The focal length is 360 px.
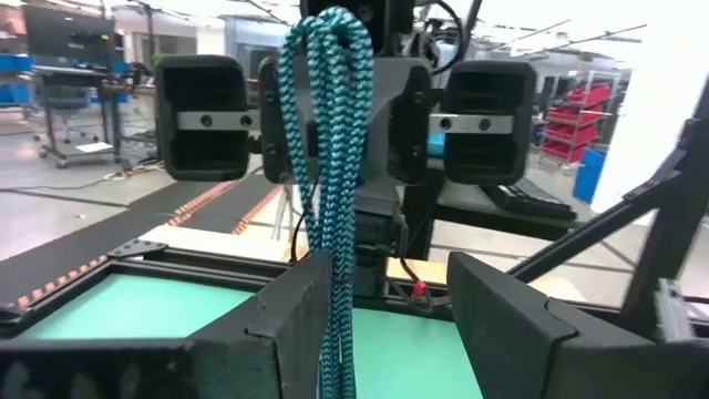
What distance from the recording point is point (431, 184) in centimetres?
81.9

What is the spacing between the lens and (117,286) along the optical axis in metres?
0.473

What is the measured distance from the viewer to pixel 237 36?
469.1 cm

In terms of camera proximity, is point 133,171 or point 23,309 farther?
point 133,171

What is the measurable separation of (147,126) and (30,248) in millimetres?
2623

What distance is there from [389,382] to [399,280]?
182 millimetres

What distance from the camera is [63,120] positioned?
3.777 m

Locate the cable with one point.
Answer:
(334, 133)

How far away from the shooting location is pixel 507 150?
0.191 m

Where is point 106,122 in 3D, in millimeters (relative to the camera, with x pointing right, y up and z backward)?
(-2760, 883, -3906)

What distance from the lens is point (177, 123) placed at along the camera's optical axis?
179 millimetres

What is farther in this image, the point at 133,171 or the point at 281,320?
the point at 133,171

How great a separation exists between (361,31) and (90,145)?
4.702 meters

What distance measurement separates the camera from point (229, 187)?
11.157 ft

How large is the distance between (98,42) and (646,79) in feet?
17.370

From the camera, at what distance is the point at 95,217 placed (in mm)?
2520

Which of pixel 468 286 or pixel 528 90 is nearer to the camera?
pixel 468 286

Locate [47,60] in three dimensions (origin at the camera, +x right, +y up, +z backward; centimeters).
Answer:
(-291.2, 133.4, -332.7)
